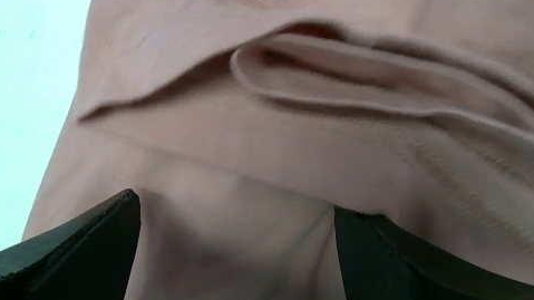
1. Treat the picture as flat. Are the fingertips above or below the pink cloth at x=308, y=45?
below
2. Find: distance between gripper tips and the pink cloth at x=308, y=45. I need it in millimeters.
~57 millimetres
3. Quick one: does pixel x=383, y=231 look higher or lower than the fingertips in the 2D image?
lower
